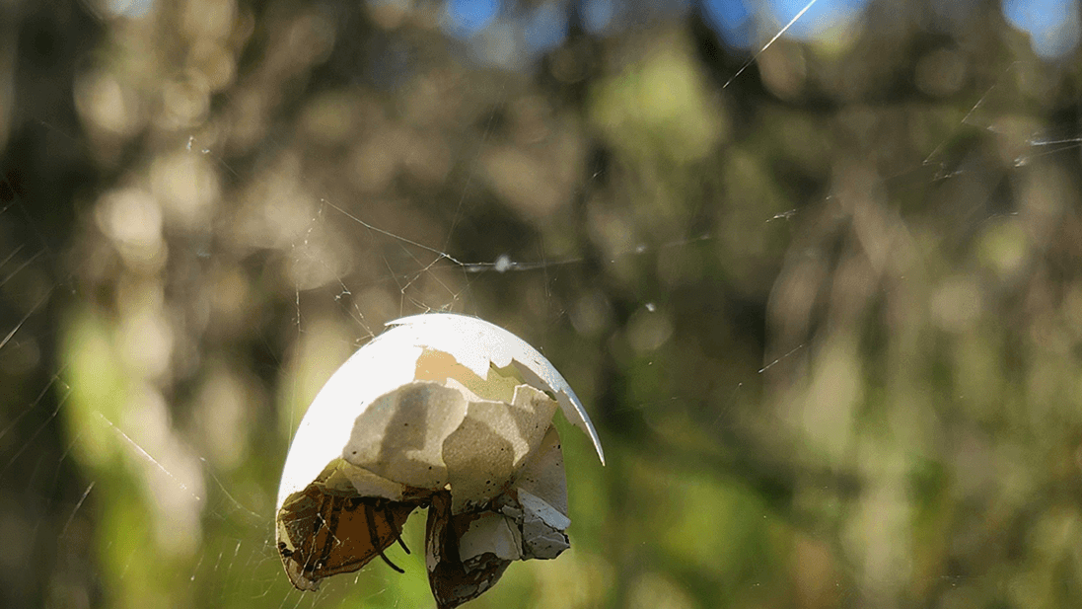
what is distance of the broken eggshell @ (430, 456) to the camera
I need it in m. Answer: Looks like 0.100 m.
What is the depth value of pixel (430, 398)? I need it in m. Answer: Pixel (430, 398) sits about 0.098 m away.
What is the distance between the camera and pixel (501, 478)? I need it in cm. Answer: Depth: 10.5 cm.
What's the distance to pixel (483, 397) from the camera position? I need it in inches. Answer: That's 4.0 in.
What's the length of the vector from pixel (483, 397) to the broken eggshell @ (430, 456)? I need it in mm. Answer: I get 7 mm.
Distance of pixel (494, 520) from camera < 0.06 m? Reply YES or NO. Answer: NO
